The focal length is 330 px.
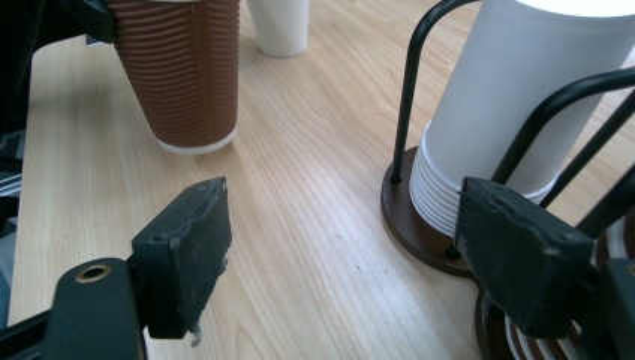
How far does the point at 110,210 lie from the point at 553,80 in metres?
0.284

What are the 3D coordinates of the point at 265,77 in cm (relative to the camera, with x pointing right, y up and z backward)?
(-5.4, 10.8, -34.3)

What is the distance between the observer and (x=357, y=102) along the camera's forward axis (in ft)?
1.014

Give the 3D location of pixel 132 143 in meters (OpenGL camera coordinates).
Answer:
(-0.167, 0.033, -0.293)

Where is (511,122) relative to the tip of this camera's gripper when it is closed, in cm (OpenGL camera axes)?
(7.3, 3.1, -2.4)

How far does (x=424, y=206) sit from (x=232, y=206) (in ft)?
0.447

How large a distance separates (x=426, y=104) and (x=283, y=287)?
0.685 ft

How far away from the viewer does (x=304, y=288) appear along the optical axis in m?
0.202

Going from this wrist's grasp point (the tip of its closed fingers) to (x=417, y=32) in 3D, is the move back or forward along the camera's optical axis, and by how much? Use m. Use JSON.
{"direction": "forward", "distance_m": 0.038}

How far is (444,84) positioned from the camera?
31.8 cm

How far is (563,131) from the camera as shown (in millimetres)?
136

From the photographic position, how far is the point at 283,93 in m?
0.324

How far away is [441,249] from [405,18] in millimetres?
320

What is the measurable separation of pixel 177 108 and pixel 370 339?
185mm

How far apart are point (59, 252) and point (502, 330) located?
0.286 metres

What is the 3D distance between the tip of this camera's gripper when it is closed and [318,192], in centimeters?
13.4

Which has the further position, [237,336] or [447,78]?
[447,78]

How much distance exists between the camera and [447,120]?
0.166 m

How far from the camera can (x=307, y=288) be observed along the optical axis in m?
0.202

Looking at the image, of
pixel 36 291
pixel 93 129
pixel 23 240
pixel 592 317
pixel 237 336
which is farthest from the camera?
pixel 93 129

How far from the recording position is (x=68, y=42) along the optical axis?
0.418 metres

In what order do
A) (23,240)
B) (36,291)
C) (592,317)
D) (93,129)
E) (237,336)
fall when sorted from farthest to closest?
(93,129) > (23,240) > (36,291) > (237,336) > (592,317)

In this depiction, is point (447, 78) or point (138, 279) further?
point (447, 78)

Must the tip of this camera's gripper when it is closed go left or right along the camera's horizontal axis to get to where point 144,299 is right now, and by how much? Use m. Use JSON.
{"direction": "left", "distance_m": 0.043}

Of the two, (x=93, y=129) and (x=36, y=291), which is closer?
(x=36, y=291)

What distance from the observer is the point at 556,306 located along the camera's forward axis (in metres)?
0.065

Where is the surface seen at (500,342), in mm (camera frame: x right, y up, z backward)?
(94, -83, -165)
